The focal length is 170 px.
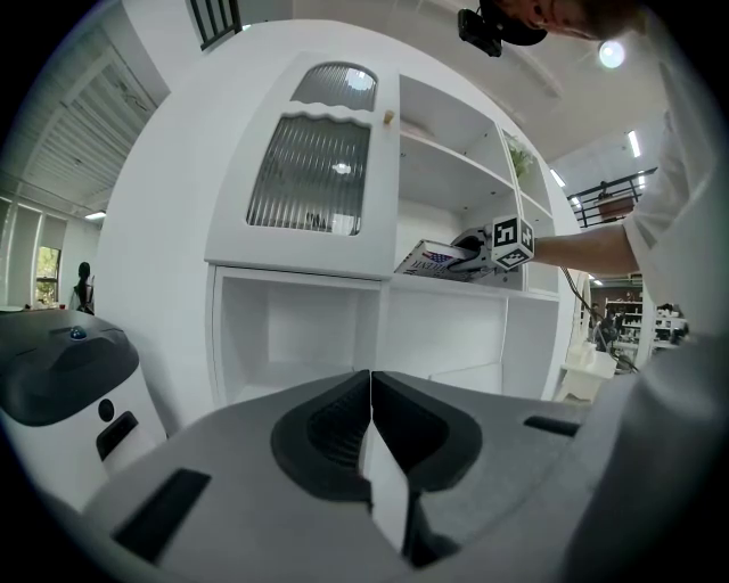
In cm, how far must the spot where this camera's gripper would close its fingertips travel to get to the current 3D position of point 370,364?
21.8

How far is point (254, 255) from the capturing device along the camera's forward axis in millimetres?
219

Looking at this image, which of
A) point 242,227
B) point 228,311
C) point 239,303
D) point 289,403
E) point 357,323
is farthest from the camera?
point 357,323

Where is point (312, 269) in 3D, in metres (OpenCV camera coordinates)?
(-0.078, -0.030, 0.240)

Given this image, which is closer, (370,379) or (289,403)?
(289,403)

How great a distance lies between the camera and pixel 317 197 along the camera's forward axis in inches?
9.65

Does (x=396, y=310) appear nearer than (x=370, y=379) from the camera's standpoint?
No

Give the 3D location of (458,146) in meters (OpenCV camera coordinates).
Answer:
(0.382, -0.601, 0.541)

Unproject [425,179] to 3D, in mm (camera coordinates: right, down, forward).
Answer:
(168, -318, 429)

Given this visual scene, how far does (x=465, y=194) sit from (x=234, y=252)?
0.616m

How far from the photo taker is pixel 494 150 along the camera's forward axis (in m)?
0.411

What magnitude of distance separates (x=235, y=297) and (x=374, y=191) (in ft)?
0.990

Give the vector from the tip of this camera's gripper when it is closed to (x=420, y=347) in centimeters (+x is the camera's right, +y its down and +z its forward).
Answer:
(17.5, 14.4, 44.1)

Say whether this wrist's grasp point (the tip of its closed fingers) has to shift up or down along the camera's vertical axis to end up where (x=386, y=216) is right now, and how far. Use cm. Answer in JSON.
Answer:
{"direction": "up", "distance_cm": 17.3}

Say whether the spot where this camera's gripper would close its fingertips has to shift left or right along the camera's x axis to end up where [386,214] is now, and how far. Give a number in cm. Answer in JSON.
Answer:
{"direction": "right", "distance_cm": 2.5}

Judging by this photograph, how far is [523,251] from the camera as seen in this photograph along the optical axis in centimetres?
24.8

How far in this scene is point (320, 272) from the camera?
0.810 feet

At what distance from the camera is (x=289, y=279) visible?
24.5cm

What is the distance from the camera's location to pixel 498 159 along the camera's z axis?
0.407 m

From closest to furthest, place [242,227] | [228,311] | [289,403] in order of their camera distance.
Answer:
[289,403]
[242,227]
[228,311]

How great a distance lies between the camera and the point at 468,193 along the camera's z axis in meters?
0.451

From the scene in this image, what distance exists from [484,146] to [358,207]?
2.082 feet

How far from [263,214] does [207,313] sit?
0.583 feet

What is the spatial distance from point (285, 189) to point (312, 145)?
0.102 meters

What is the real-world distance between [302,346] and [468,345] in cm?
60.1

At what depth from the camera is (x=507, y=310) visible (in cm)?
65.0

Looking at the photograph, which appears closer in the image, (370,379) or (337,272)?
(370,379)
